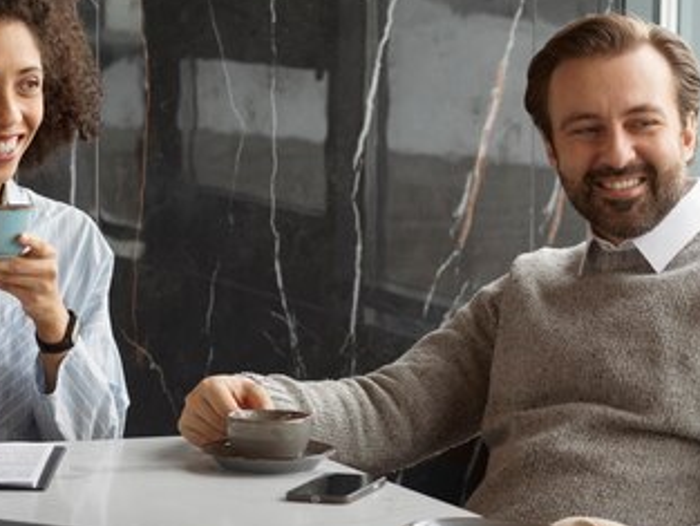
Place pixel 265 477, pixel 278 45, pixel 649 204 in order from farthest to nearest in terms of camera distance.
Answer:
pixel 278 45 → pixel 649 204 → pixel 265 477

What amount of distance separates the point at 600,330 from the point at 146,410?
2293 mm

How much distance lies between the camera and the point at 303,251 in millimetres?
7210

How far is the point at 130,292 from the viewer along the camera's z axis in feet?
23.0

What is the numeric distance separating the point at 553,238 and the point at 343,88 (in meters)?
0.74

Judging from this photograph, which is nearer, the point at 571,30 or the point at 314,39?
the point at 571,30

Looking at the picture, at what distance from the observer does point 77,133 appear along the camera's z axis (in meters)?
5.59

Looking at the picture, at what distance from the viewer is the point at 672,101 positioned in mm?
5165

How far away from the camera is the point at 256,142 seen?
7.09m

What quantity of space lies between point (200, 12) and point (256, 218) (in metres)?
0.47

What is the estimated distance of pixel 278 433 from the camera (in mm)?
4210

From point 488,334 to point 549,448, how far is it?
0.41 metres

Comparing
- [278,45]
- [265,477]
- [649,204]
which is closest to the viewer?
[265,477]

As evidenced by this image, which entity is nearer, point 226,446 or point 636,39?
point 226,446

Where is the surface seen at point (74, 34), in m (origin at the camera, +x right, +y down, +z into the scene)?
(-0.45, -0.37, 5.43)

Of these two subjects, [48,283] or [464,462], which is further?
[464,462]

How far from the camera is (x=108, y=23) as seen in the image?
6853mm

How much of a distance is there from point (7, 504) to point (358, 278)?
11.3ft

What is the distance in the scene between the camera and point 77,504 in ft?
12.7

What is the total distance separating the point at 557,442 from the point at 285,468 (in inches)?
31.2

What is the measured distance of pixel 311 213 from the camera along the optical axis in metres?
7.20

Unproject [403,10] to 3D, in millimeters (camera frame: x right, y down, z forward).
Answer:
(117, -553, 7241)

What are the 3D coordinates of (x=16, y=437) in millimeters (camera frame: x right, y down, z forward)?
(-500, 262, 4993)
